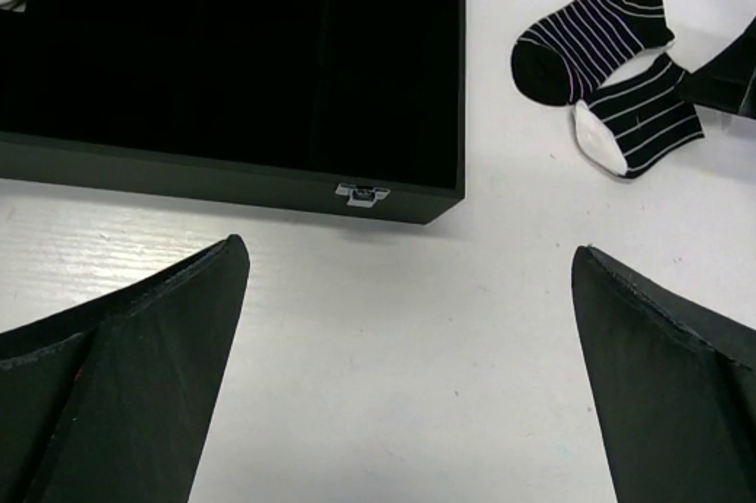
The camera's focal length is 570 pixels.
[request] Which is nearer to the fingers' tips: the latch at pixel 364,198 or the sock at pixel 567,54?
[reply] The latch.
